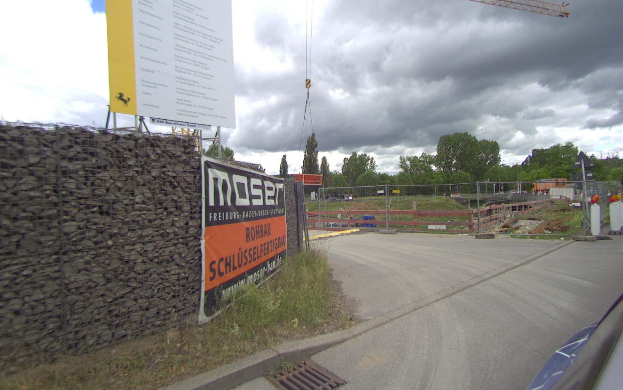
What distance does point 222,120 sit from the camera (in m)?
8.31

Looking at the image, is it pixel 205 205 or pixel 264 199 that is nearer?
pixel 205 205

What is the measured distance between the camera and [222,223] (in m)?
3.80

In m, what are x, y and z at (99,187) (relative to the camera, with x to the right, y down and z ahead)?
(-1.83, -0.03, 2.84)

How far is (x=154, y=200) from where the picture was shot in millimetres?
3176

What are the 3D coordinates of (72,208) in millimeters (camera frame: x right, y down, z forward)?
(-1972, 136, 2705)

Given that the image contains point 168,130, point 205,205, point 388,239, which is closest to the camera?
point 168,130

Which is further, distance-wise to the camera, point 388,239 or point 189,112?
point 388,239

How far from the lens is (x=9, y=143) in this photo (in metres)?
2.46

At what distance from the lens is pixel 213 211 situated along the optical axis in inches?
143

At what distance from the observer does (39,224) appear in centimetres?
259

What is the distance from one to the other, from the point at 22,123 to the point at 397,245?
30.3 ft

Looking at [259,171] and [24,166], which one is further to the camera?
[259,171]

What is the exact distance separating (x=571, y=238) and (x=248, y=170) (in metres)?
11.9

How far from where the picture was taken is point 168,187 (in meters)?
3.25

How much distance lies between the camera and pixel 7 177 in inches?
97.6

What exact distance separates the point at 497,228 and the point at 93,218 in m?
15.2

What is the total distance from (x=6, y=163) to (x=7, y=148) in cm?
12

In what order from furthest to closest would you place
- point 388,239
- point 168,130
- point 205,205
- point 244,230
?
1. point 388,239
2. point 244,230
3. point 205,205
4. point 168,130

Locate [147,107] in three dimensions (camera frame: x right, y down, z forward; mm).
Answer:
(-3428, -1734, 6909)

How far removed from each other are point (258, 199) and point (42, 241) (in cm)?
282

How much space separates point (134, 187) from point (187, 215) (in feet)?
1.84

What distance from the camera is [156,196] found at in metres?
3.20
